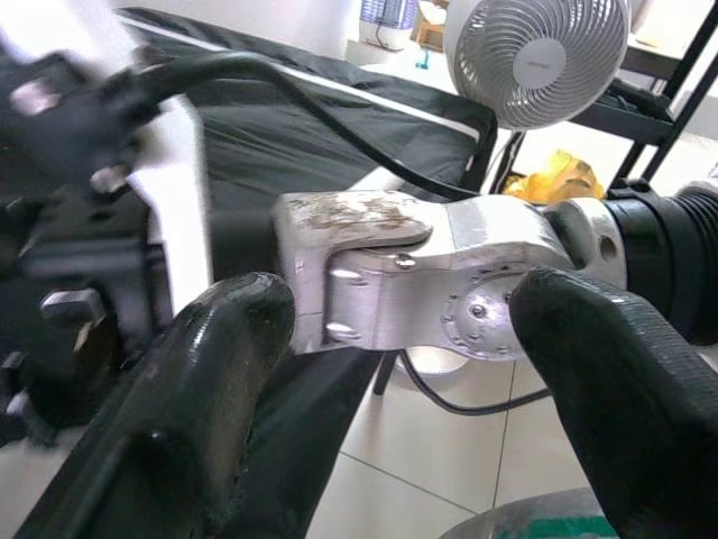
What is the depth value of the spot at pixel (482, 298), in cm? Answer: 15.6cm
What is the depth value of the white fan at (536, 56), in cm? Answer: 72.2cm
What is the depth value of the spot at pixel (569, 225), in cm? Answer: 16.5cm
